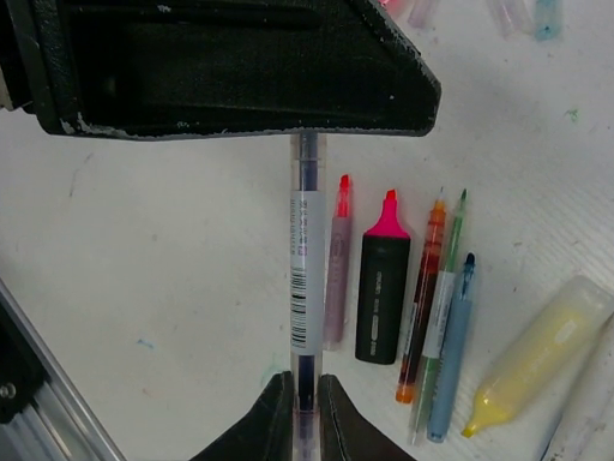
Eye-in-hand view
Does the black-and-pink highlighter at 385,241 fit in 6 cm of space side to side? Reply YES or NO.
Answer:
YES
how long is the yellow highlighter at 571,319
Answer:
Approximately 10.2 cm
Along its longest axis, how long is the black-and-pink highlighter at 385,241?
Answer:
Approximately 9.8 cm
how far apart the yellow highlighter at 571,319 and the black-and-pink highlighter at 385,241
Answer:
Approximately 10.1 cm
